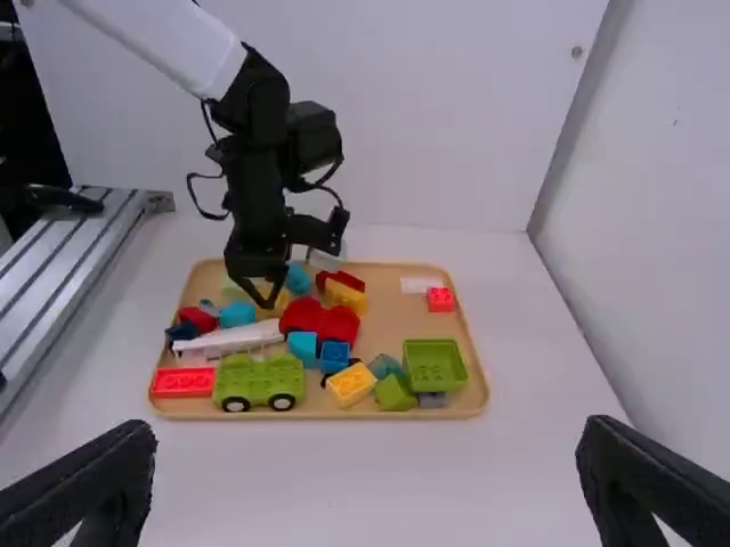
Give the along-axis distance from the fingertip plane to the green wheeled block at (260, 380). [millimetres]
Approximately 317 mm
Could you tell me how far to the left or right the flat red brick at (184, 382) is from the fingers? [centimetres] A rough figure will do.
Left: 20 cm
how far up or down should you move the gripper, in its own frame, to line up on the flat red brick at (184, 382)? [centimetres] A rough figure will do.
Down: 24 cm
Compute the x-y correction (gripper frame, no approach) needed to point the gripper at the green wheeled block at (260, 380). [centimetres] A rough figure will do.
Left: 12 cm, down: 24 cm
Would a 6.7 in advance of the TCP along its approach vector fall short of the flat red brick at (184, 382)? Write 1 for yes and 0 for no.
1
